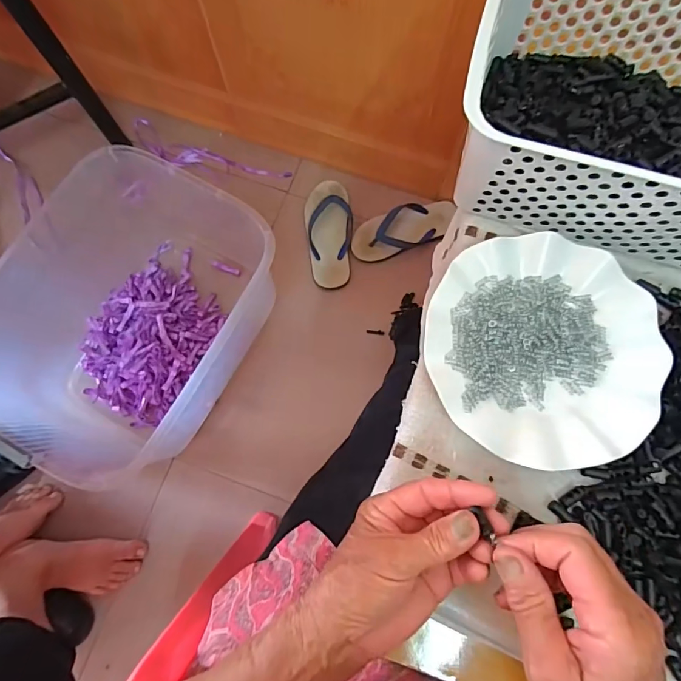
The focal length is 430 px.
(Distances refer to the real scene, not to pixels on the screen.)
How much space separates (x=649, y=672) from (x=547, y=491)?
0.141 meters

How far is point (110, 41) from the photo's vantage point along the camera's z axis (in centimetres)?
84.9

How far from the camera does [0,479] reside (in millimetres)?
774

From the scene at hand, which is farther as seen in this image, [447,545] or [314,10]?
[314,10]

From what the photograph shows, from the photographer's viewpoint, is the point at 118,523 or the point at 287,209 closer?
the point at 118,523

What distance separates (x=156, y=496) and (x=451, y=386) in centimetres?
68.3

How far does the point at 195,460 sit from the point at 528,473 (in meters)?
0.657

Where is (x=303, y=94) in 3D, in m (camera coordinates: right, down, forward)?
(-0.068, -0.454, 0.794)

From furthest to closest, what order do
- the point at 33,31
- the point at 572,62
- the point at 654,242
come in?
1. the point at 33,31
2. the point at 572,62
3. the point at 654,242

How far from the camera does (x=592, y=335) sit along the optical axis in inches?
13.89

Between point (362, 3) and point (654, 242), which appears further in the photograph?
point (362, 3)

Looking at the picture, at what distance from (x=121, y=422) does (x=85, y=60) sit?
0.728 metres

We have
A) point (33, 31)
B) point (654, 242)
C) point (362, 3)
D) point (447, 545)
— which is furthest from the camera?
point (33, 31)

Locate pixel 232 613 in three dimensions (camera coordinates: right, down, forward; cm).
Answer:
(-9.6, 24.4, 38.3)

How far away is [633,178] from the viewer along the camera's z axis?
0.925 ft

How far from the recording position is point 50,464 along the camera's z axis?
1.975 feet

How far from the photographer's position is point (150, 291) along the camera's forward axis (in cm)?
85.4

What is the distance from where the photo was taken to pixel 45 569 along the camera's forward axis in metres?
0.673

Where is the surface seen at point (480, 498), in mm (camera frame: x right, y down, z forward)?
(88, 99, 270)

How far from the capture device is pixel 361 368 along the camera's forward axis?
87.3cm

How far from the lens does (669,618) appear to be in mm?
308

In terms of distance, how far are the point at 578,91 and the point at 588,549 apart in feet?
1.174

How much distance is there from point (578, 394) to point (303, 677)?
0.921 ft
